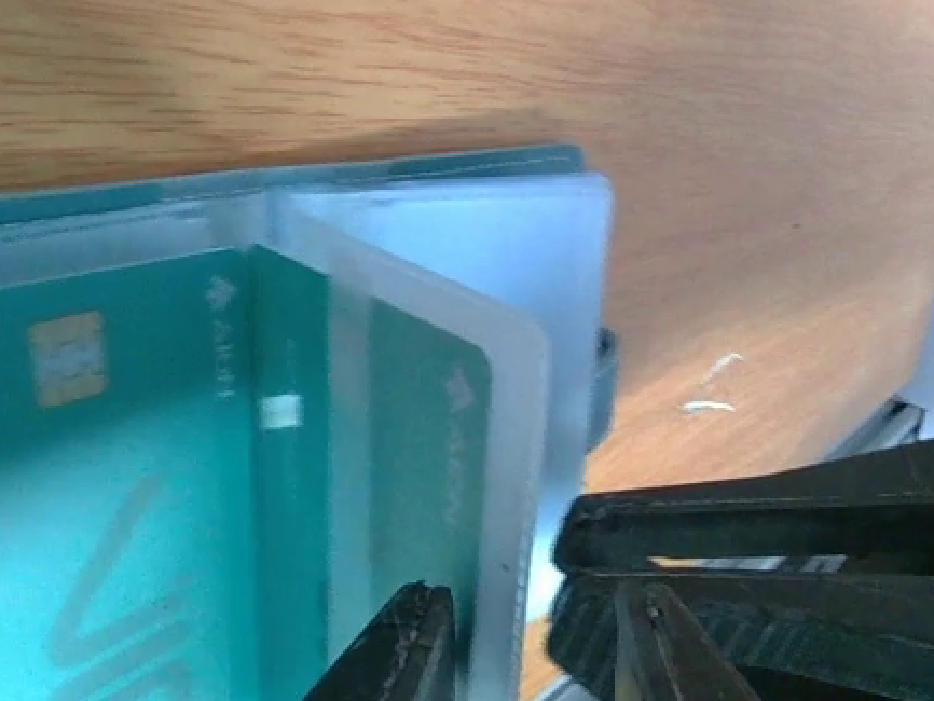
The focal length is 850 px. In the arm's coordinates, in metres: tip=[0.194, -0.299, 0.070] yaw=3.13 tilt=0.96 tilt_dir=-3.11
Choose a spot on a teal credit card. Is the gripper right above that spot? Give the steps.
Teal credit card: at (44, 535)
Where the gripper would land: (405, 563)
Gap right in the picture ~ -0.028 m
Gap up in the picture ~ 0.006 m
Picture right, in the arm's axes = (cos(yaw), sin(yaw)) = (cos(3.13), sin(3.13)) = (-1.000, 0.012)
Picture up, in the arm's axes = (-sin(yaw), cos(yaw)) = (-0.012, -1.000)
Move = gap right * picture right + gap up * picture up = -0.028 * (-1.000, 0.012) + 0.006 * (-0.012, -1.000) = (0.028, -0.006) m
New position = tip + move = (0.194, -0.299) + (0.028, -0.006) = (0.222, -0.305) m
Length of the move = sqrt(0.028**2 + (-0.006)**2) = 0.029 m
Lined up (within 0.02 m)? 0.029 >= 0.02, so no
